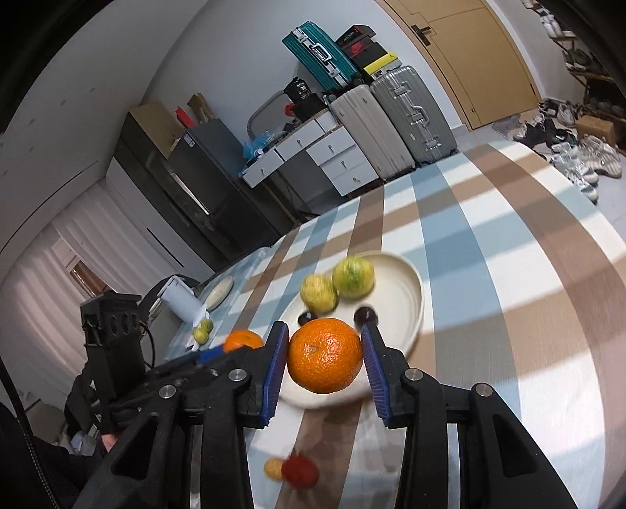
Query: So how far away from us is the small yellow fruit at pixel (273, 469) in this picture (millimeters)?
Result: 154 millimeters
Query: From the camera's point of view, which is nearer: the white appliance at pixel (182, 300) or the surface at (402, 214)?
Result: the surface at (402, 214)
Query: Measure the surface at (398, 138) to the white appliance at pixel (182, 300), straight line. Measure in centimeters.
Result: 167.2 centimeters
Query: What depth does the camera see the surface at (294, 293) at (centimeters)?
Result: 41.3 centimeters
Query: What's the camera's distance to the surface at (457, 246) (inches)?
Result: 9.8 inches
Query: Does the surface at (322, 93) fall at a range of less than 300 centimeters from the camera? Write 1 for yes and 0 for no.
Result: 1
